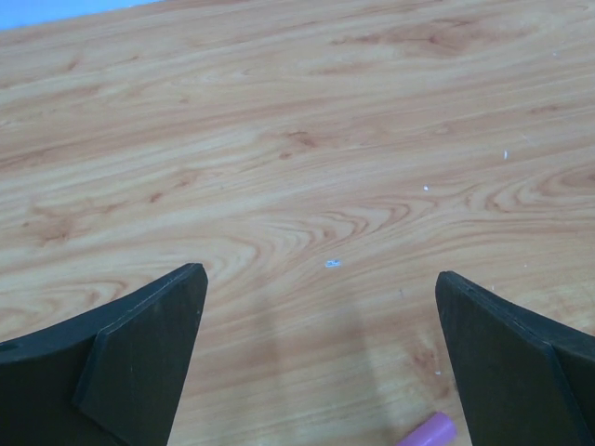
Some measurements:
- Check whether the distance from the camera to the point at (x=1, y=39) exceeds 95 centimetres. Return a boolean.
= False
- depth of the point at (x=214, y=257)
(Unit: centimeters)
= 25.6
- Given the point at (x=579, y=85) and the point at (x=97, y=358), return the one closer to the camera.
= point at (x=97, y=358)
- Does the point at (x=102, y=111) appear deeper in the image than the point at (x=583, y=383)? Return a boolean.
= True
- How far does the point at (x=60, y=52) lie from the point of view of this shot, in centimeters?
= 40.5
